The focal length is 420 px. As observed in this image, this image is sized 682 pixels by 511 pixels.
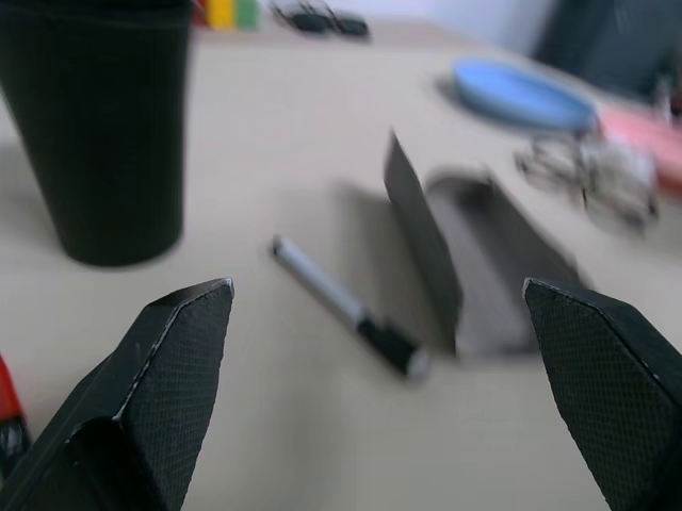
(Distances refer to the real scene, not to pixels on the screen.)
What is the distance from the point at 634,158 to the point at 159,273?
0.43m

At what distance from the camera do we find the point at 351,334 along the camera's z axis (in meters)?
0.20

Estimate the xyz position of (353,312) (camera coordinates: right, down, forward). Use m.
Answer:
(0.005, 0.027, 0.206)

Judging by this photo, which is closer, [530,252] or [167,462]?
[167,462]

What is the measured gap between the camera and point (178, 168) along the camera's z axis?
0.20 meters

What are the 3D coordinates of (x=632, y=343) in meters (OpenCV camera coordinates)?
(0.046, 0.014, 0.066)

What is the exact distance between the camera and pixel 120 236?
0.20 metres

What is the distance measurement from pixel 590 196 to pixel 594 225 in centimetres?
5.0

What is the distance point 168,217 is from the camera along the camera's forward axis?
0.21 m

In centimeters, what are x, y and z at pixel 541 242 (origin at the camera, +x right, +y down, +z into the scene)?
(11.7, -0.8, 24.6)

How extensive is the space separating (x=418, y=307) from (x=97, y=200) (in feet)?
0.52

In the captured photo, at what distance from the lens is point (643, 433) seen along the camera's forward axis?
0.06 meters

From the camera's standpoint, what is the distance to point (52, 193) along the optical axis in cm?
18.1

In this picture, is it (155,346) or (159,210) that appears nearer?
(155,346)

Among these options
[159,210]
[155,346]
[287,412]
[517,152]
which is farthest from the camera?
[517,152]

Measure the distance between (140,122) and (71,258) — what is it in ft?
0.27

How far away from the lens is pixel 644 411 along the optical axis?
0.06 m

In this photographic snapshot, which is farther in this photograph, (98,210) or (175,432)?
(98,210)

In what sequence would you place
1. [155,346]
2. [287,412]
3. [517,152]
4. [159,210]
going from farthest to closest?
[517,152] > [159,210] > [287,412] > [155,346]

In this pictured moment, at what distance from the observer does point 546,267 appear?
237mm

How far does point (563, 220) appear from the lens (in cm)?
32.9

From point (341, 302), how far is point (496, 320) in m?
0.08

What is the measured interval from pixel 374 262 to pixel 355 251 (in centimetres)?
1.3
